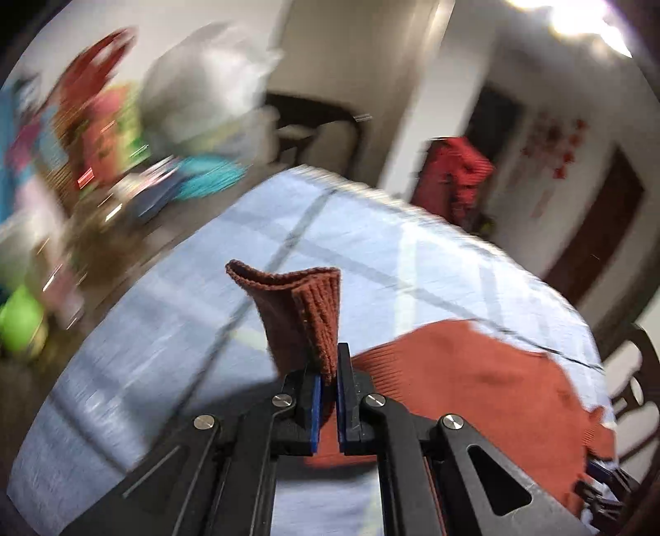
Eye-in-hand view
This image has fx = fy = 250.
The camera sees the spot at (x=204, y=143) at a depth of 18 inches.
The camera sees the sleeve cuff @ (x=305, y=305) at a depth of 3 inches.
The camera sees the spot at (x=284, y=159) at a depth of 26 inches.
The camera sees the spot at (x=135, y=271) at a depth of 8 inches.
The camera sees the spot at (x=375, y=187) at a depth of 40 inches.
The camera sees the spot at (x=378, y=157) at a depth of 36 inches.
